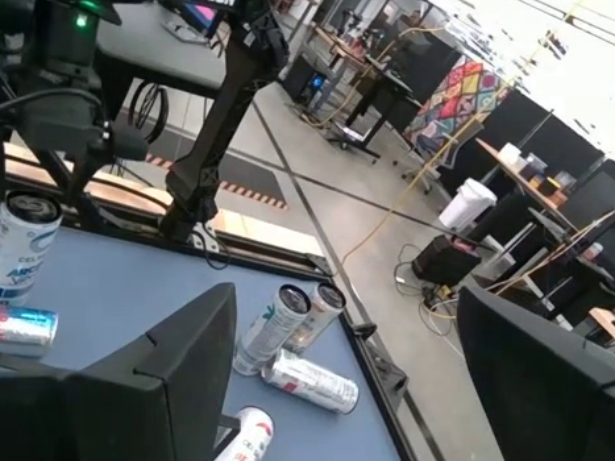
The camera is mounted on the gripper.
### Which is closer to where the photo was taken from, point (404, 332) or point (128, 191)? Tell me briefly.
Point (128, 191) is closer to the camera.

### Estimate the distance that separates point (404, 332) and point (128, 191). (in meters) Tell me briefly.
It comes to 2.27 m.

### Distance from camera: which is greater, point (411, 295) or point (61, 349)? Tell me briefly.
I think point (411, 295).

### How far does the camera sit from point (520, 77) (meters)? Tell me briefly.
The camera is 4.59 m from point (520, 77).

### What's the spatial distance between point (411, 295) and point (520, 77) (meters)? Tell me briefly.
Straight line: 3.02 m.

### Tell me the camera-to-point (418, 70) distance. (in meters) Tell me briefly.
About 5.08 m from the camera.

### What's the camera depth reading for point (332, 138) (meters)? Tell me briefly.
It's roughly 4.82 m from the lens.

